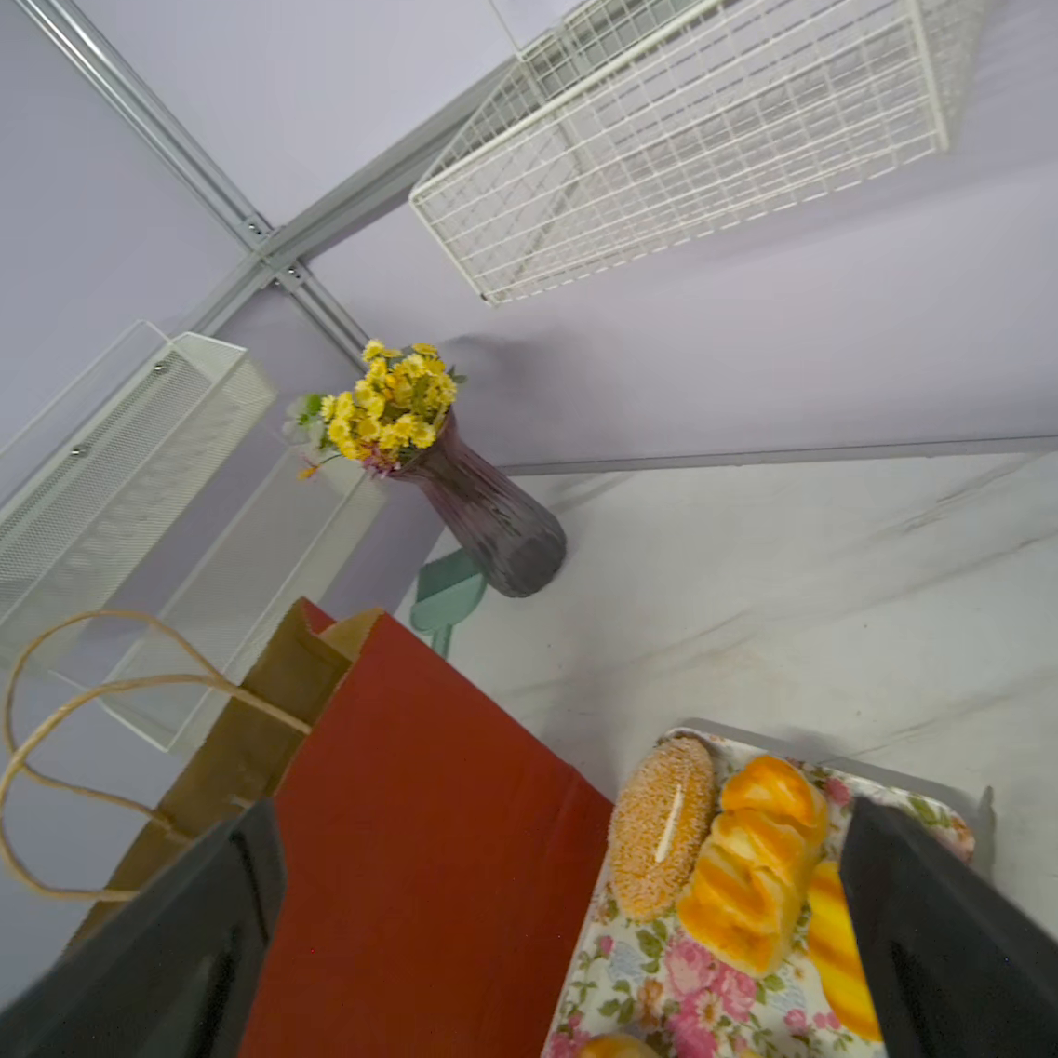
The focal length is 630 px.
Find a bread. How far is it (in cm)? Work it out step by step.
Pixel: (666, 796)
Endpoints: (614, 810), (701, 843)
Span in pixels = √((701 − 614)² + (843 − 810)²) = 93 px
True span ≈ 5.9 cm
Distance from the camera = focal length × true span ÷ span in pixels = 630 × 5.9 ÷ 93 = 40.0 cm
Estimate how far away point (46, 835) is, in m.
0.652
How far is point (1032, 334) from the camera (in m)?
0.443
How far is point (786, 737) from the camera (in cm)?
45.4
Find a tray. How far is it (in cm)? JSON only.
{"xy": [648, 985], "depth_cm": 40.3}
